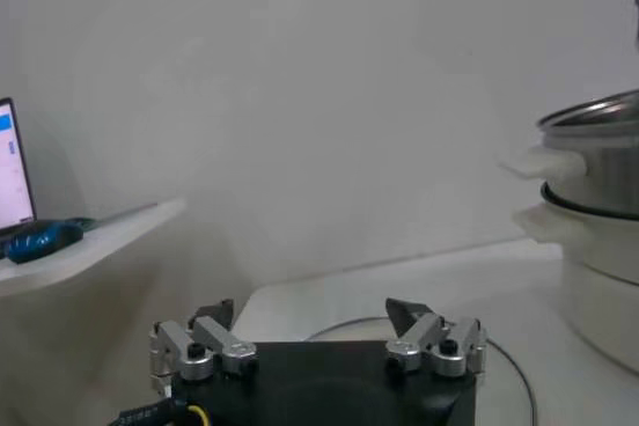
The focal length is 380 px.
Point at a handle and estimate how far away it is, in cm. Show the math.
Pixel: (545, 163)
Endpoints: (501, 159), (586, 167)
Size in the image = √((586 - 501)² + (167 - 159)²) = 85 px
Physical size ≈ 7.2 cm
Distance from the camera = focal length × physical size / size in the image = 380 × 7.2 / 85 = 32.2 cm
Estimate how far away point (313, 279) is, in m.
0.714
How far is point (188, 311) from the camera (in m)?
0.803
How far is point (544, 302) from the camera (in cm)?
45.7
